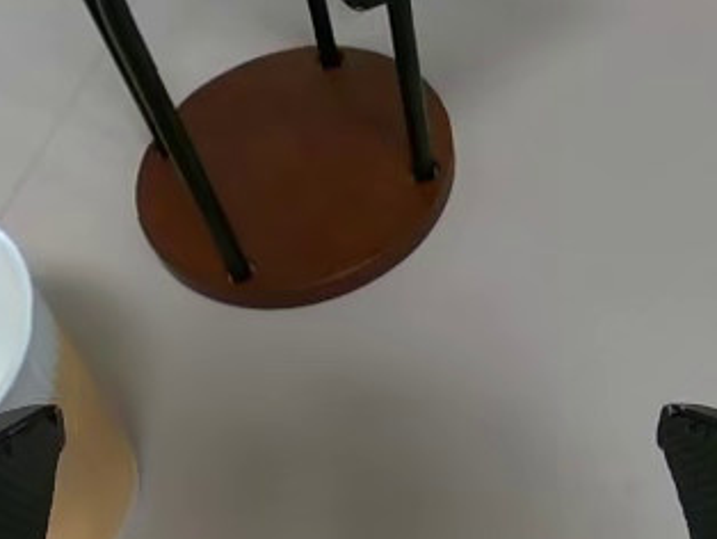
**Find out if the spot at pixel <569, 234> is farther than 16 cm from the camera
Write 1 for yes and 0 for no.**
1

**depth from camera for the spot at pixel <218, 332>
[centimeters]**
Approximately 28.0 cm

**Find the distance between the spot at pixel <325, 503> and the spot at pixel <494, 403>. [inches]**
Approximately 2.1 in

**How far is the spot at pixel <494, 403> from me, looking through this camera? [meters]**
Approximately 0.246 m

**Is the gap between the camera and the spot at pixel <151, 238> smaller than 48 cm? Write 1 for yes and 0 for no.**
1

